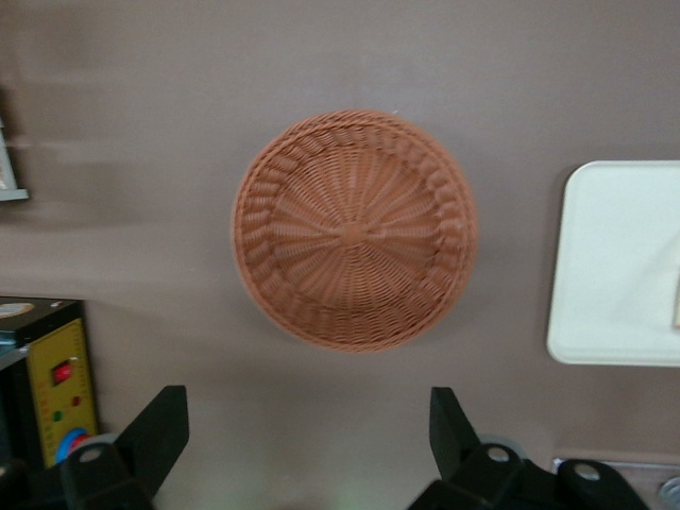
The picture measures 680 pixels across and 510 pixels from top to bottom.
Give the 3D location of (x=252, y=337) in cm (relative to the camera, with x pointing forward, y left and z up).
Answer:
(59.5, 13.1, -11.1)

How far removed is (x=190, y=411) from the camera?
0.632 m

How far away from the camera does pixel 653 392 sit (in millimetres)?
565

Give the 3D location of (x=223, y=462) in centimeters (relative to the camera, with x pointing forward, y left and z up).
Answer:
(65.0, 18.9, -32.0)

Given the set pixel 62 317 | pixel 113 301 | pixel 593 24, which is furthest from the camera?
pixel 113 301

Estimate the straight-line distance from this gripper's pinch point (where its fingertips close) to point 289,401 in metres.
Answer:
0.483

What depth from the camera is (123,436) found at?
4.49 inches

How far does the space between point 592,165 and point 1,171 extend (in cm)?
74.7

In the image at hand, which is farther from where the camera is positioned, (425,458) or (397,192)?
(425,458)

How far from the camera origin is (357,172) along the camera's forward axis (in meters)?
0.519

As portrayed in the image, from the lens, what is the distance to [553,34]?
0.475 meters

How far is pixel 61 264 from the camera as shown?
0.591 metres

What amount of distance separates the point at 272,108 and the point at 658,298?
555mm

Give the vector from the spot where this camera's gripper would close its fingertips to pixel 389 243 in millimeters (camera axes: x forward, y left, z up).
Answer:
(373, -72, 74)

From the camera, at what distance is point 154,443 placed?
121 mm

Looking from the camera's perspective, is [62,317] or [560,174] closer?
[560,174]

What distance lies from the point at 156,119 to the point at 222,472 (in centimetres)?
53.8

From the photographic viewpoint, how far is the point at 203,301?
588 millimetres

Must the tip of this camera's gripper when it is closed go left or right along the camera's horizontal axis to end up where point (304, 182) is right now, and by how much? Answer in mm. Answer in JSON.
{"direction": "left", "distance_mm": 37}

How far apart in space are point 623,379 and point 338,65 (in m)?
0.566

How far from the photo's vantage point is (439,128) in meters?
0.508

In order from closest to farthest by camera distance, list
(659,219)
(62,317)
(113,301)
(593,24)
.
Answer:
(593,24) < (659,219) < (62,317) < (113,301)

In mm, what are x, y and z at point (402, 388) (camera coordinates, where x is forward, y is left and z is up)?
(596, -86, -185)

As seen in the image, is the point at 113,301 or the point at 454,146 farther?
the point at 113,301

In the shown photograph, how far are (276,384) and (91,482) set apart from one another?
1.753 feet

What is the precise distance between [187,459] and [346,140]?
0.549m

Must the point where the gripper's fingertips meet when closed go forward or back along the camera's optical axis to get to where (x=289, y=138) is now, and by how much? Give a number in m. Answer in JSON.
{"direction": "forward", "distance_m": 0.308}
